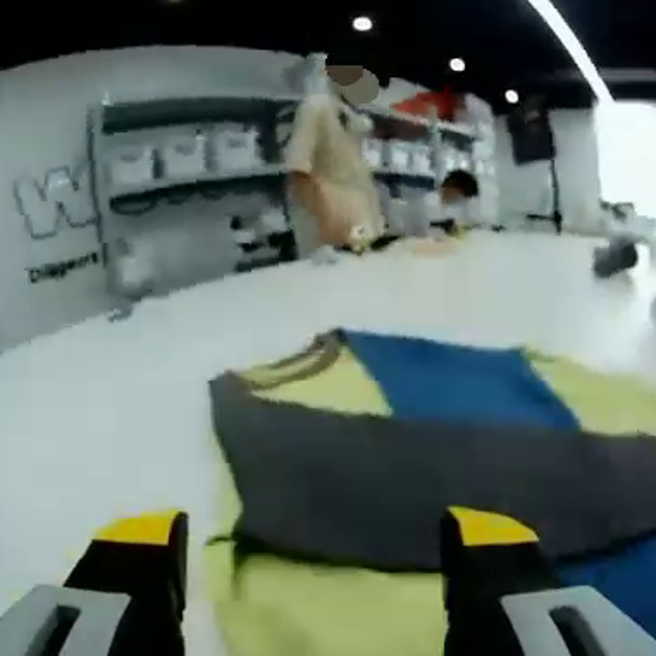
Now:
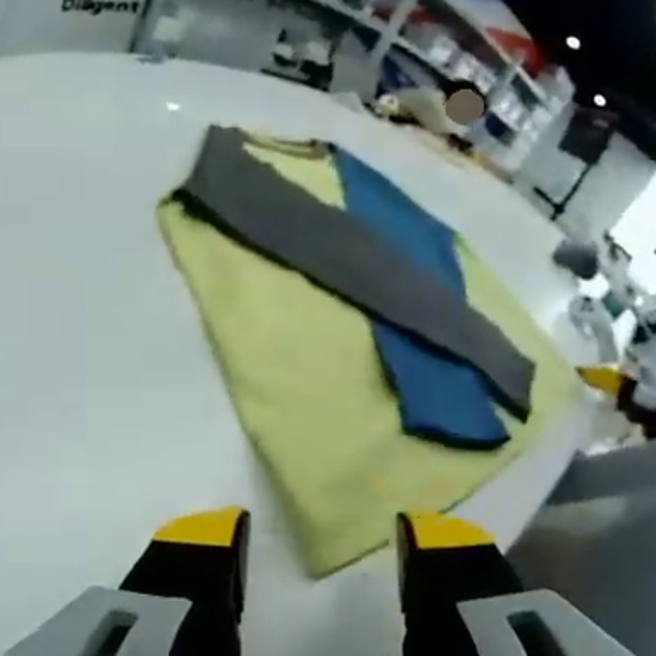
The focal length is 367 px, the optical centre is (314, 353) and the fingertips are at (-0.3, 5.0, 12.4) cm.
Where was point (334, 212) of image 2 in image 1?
[387, 425]
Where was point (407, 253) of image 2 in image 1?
[489, 424]
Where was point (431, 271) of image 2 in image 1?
[524, 423]
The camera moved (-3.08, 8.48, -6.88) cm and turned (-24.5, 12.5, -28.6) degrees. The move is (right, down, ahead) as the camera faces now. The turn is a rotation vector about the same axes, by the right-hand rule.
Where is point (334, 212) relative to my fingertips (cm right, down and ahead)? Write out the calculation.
In image 1: (387, 425)
Lens distortion: too large to triangulate
Estimated depth ≈ 31.5 cm
Right of the camera ≈ 1.8 cm
Down from the camera ≈ -12.7 cm
Offset = (right, down, depth) − fingertips = (1.8, -12.7, 31.5) − (-0.3, 5.0, 12.4) = (2.1, -17.7, 19.1) cm
Would the fingertips close on that exact spot? no
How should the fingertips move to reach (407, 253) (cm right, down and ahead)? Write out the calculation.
In image 1: (489, 424)
Lens distortion: too large to triangulate
Estimated depth ≈ 32.2 cm
Right of the camera ≈ 8.5 cm
Down from the camera ≈ -9.2 cm
Offset = (right, down, depth) − fingertips = (8.5, -9.2, 32.2) − (-0.3, 5.0, 12.4) = (8.8, -14.2, 19.8) cm
Would the fingertips close on that exact spot? no
